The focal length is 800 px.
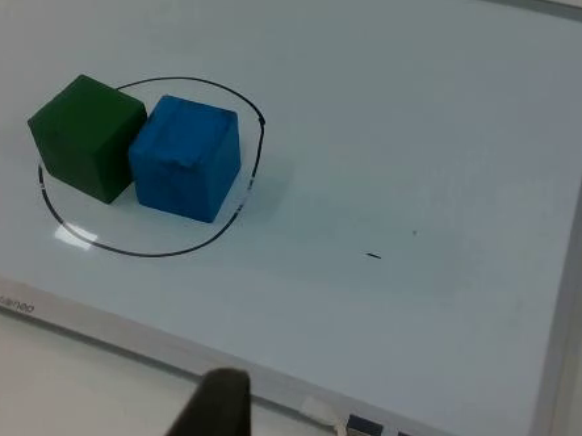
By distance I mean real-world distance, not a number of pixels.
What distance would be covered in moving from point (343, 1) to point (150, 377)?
34.7cm

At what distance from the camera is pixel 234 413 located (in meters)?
0.101

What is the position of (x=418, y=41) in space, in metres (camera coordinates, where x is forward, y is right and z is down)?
(0.597, 0.095, -0.132)

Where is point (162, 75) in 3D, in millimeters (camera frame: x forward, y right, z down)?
(573, -92, -102)

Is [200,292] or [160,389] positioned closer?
[160,389]

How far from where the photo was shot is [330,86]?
1.855 feet

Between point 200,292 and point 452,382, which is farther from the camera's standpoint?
point 200,292

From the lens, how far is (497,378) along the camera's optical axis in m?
0.418

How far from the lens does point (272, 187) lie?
1.652 ft

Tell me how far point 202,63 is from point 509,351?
0.980 ft

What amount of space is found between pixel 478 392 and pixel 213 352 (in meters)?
0.139

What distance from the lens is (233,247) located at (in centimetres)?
47.3

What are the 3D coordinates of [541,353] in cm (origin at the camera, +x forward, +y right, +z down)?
(42.8, 13.3, 7.2)

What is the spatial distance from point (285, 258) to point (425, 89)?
0.177 metres

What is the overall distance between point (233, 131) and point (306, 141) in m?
0.073

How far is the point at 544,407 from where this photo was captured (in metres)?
0.408

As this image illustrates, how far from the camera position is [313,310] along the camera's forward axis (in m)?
0.444

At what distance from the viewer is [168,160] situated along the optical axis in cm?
44.6

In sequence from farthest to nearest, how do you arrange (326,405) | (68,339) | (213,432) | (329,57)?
(329,57), (68,339), (326,405), (213,432)

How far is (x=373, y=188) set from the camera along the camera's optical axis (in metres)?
0.503

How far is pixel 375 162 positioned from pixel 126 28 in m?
0.228

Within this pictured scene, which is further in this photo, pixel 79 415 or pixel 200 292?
pixel 200 292

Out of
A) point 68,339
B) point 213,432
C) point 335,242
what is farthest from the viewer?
point 335,242
